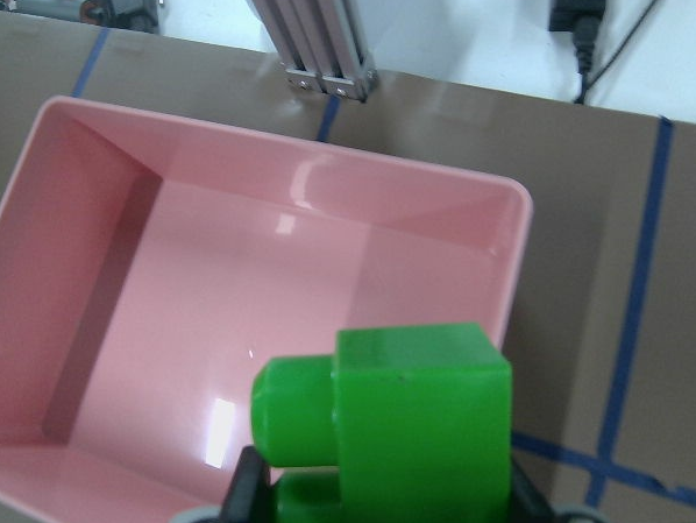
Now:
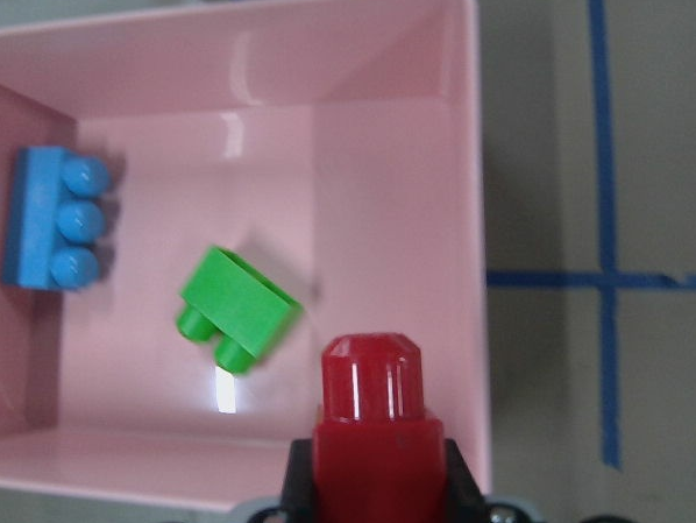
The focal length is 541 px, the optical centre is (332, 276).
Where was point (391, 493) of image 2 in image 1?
moved
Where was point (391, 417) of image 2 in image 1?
moved
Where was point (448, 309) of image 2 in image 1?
hidden
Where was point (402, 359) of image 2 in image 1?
moved
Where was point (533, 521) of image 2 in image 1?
on the gripper
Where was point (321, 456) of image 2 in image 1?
moved
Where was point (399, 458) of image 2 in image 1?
moved
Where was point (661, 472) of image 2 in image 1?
out of view
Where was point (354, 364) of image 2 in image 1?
moved
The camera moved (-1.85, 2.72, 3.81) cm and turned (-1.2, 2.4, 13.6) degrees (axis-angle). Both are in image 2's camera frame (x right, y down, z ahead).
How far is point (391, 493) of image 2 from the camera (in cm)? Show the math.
Match in image 1: it moved, so can't triangulate
Estimated depth ~ 12.7 cm
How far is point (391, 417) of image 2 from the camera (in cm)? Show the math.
Match in image 1: it moved, so can't triangulate
Estimated depth ~ 13.4 cm
